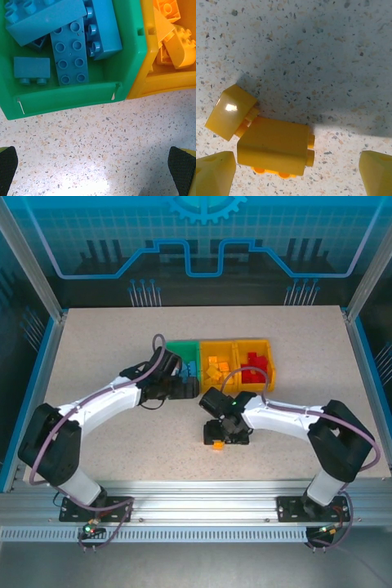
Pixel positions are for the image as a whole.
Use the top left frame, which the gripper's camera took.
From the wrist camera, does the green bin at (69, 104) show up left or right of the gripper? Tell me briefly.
Going by the photo, left.
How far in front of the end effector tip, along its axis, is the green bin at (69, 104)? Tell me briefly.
Roughly 67 mm ahead of the tips.
